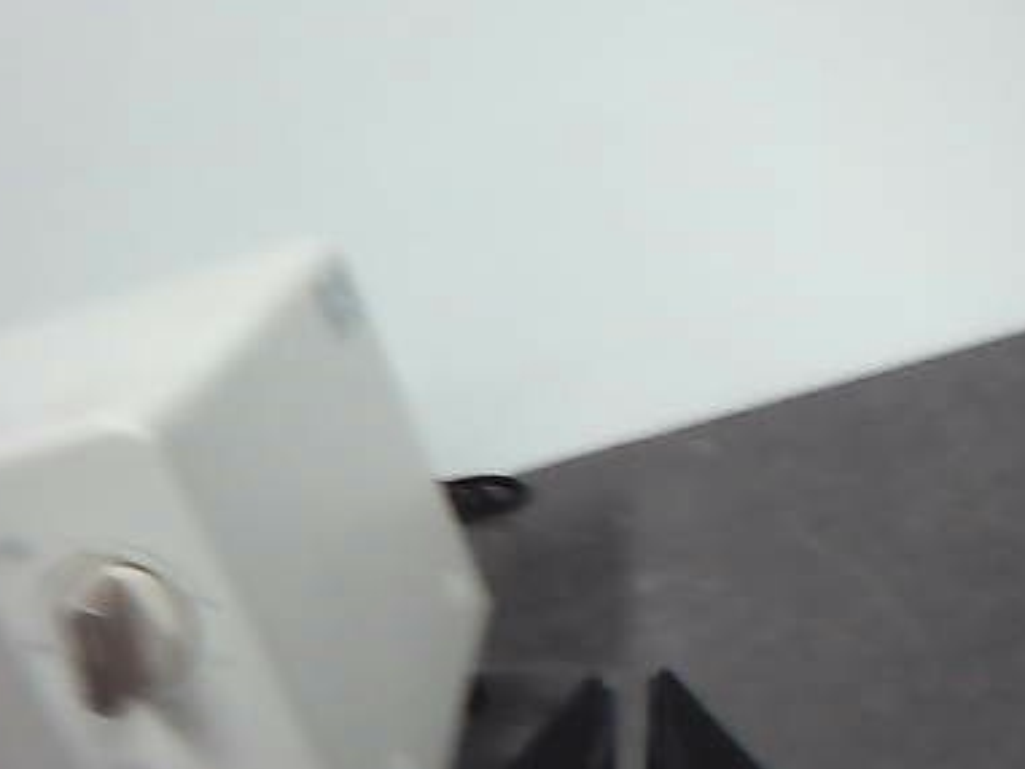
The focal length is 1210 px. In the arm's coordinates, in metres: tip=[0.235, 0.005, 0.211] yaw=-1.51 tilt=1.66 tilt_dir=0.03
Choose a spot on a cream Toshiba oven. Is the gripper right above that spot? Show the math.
Cream Toshiba oven: at (114, 592)
Going straight down, the gripper lands: below the picture
Offset right in the picture ~ -0.145 m
Offset up in the picture ~ 0.176 m
Picture right, in the arm's axes = (cos(yaw), sin(yaw)) = (cos(-1.51), sin(-1.51)) = (0.061, -0.998)
Picture up, in the arm's axes = (-sin(yaw), cos(yaw)) = (0.998, 0.061)
Move = offset right * picture right + offset up * picture up = -0.145 * (0.061, -0.998) + 0.176 * (0.998, 0.061) = (0.167, 0.155) m
New position = tip + move = (0.235, 0.005) + (0.167, 0.155) = (0.402, 0.160) m
Length of the move = sqrt(0.167**2 + 0.155**2) = 0.228 m
Lined up (within 0.02 m)? 0.228 >= 0.02, so no
